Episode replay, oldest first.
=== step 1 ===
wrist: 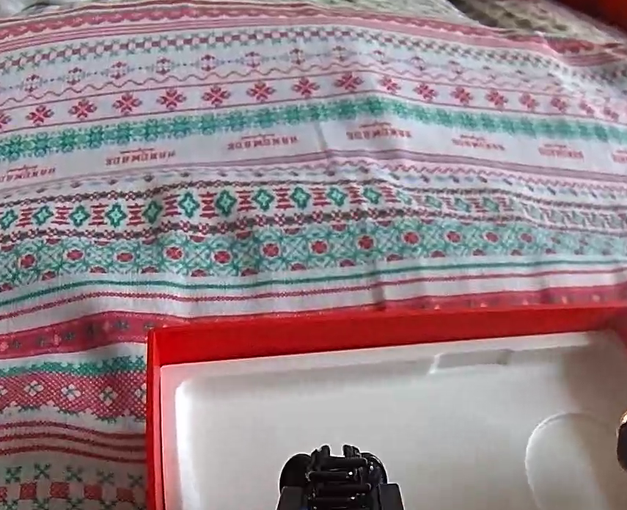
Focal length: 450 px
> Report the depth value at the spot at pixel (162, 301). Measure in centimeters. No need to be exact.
22 cm
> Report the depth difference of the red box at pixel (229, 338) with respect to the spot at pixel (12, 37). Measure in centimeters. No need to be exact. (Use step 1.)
-18 cm
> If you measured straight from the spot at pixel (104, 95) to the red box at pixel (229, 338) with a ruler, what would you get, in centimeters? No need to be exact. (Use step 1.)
24 cm
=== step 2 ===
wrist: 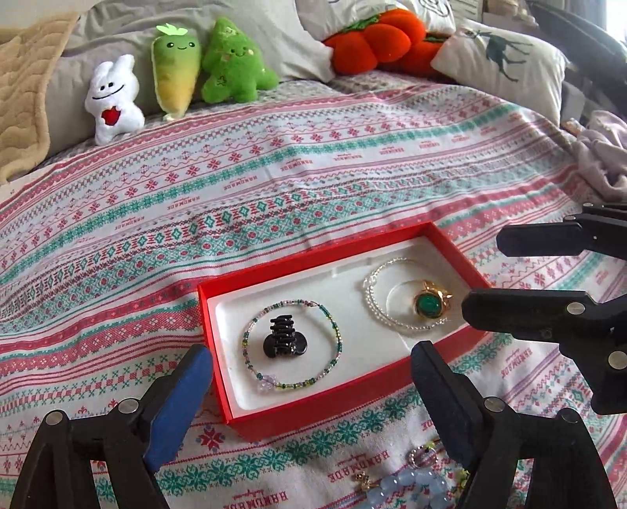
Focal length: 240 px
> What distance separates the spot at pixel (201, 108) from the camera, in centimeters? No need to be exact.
52 cm
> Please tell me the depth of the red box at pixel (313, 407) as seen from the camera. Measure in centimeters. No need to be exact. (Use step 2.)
13 cm
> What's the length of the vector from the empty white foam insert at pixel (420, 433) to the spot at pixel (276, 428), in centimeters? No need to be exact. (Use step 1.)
4 cm
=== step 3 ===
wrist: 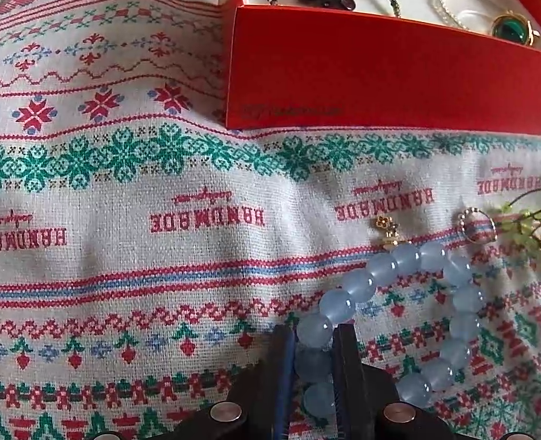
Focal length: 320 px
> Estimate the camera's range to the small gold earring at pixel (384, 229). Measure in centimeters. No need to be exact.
14 cm
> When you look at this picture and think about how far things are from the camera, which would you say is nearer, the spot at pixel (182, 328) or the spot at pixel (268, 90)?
the spot at pixel (182, 328)
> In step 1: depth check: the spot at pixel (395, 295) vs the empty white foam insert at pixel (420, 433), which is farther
the spot at pixel (395, 295)
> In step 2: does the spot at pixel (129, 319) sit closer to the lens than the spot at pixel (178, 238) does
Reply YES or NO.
YES
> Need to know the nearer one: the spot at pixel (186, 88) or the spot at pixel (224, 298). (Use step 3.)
the spot at pixel (224, 298)
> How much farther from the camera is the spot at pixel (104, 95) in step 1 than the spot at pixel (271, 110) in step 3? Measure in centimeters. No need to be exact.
18 cm
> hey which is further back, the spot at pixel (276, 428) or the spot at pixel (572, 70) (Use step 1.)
the spot at pixel (572, 70)
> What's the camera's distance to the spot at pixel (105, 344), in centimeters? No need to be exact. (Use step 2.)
18 cm
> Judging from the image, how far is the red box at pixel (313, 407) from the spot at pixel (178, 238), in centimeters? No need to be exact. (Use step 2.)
20 cm
